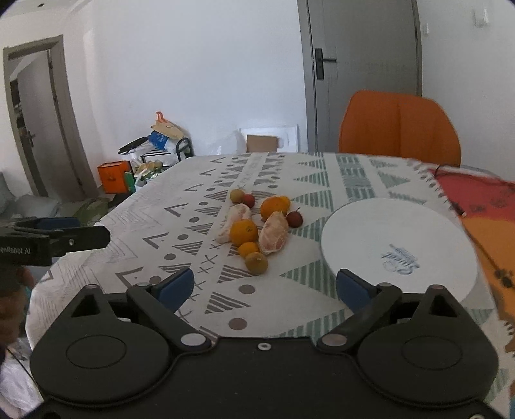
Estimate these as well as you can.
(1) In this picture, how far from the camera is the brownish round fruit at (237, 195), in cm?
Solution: approximately 43.0cm
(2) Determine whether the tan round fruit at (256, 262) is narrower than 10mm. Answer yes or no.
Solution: no
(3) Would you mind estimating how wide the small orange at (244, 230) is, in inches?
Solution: approximately 1.6in
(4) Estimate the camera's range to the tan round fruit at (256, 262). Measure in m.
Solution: approximately 0.281m
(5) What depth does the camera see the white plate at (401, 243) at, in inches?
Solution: approximately 11.5in
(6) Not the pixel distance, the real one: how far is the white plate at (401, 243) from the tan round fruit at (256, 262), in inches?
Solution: approximately 7.8in
